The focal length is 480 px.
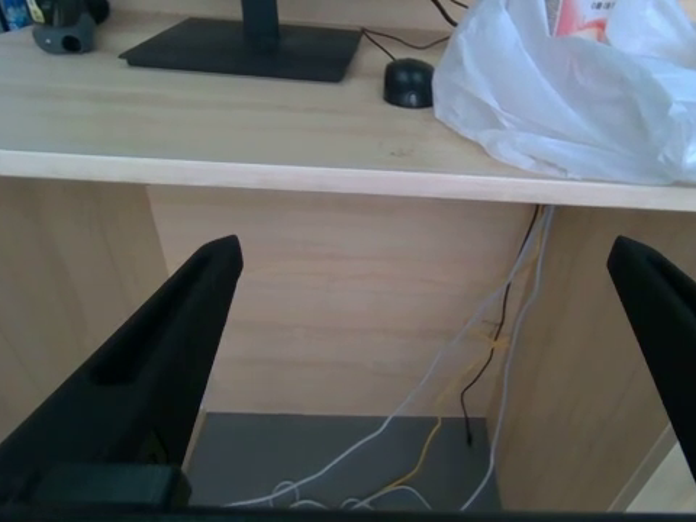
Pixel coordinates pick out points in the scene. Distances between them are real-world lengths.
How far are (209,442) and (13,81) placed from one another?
92.4cm

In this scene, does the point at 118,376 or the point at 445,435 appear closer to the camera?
the point at 118,376

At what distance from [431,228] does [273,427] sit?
65.8 cm

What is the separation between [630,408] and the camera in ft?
1.92

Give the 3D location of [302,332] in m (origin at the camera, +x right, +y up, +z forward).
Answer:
(-0.101, -0.159, 1.050)

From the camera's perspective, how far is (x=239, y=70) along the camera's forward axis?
501 millimetres

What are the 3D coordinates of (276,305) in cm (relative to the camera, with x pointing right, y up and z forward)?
(-15.1, -9.4, 100.8)

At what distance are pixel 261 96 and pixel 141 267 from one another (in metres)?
0.53

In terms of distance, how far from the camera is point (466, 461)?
110.8cm

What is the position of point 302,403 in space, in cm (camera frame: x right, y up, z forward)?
(-11.6, -36.1, 119.5)

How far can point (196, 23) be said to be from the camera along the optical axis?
0.62 metres

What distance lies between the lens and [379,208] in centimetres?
86.2

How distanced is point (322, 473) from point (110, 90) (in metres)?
0.94

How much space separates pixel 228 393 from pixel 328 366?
0.897ft

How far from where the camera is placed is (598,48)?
0.27m

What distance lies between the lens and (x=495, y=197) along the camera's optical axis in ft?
1.06

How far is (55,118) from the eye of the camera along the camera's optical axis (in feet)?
1.31

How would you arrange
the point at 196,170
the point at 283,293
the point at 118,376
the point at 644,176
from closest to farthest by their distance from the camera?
the point at 118,376 → the point at 644,176 → the point at 196,170 → the point at 283,293

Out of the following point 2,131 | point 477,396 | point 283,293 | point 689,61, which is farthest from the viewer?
point 477,396

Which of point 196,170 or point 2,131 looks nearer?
point 196,170

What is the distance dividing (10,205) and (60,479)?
62.7 cm

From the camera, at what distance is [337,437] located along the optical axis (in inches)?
45.61

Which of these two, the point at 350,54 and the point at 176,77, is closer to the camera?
the point at 176,77
